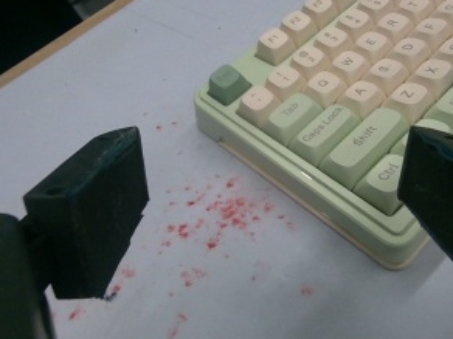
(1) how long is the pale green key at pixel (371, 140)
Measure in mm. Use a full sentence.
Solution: The longest side of the pale green key at pixel (371, 140) is approximately 40 mm.
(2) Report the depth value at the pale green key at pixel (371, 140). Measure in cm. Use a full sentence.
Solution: Relative to the camera, the pale green key at pixel (371, 140) sits at a depth of 14 cm.
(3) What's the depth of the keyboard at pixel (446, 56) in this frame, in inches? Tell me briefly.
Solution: The keyboard at pixel (446, 56) sits 6 in from the camera.
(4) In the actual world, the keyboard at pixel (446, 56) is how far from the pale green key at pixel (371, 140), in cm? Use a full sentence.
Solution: The direct distance between the keyboard at pixel (446, 56) and the pale green key at pixel (371, 140) works out to 6 cm.
